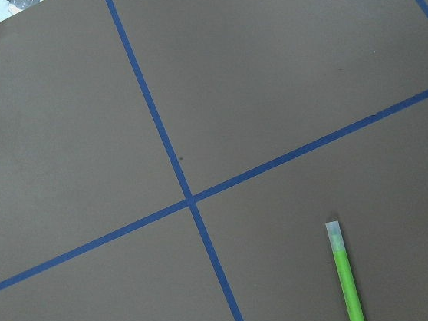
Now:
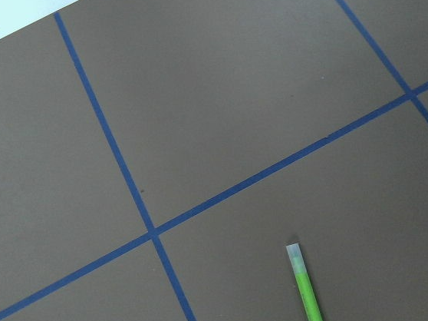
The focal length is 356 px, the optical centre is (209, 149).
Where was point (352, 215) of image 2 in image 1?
[396, 196]
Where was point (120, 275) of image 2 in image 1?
[156, 239]
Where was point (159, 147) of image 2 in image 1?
[199, 116]
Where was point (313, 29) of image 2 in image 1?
out of view
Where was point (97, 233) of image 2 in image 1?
[136, 197]
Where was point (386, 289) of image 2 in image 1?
[427, 273]
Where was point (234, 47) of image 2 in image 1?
[282, 16]
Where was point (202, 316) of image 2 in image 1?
[235, 285]
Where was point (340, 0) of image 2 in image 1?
out of view
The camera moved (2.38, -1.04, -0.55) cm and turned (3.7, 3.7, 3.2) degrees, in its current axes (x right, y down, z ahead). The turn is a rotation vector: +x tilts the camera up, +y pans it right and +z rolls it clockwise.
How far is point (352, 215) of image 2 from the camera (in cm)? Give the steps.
In image 1: (396, 196)
Lens distortion: small
With the camera's turn undone = (396, 196) rotated by (-3.7, -3.7, -3.2) degrees = (372, 208)
Parallax in x = 372 - 352 = 20 px
Pixels from centre = 372 - 209 = 163 px
Depth = (focal length * move right - pixels from centre * move ahead) / parallax = (356 * 2.38 - 163 * (-0.55)) / 20 = (847.28 - (-89.65)) / 20 = 936.93 / 20 = 46.8 cm
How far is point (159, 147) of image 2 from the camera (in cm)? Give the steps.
In image 1: (199, 116)
Lens distortion: small
With the camera's turn undone = (199, 116) rotated by (-3.7, -3.7, -3.2) degrees = (175, 140)
Parallax in x = 175 - 159 = 16 px
Pixels from centre = 175 - 209 = -34 px
Depth = (focal length * move right - pixels from centre * move ahead) / parallax = (356 * 2.38 - (-34) * (-0.55)) / 16 = (847.28 - 18.7) / 16 = 828.58 / 16 = 51.8 cm
